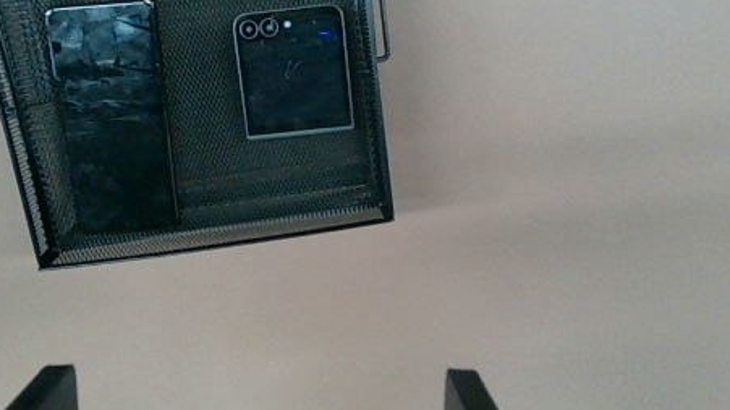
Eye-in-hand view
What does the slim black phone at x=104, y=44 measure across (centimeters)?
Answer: Around 6.8 cm, I'd say.
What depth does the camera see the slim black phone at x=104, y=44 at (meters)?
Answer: 0.406 m.
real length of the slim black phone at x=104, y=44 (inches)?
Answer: I'd put the slim black phone at x=104, y=44 at 6.0 in.
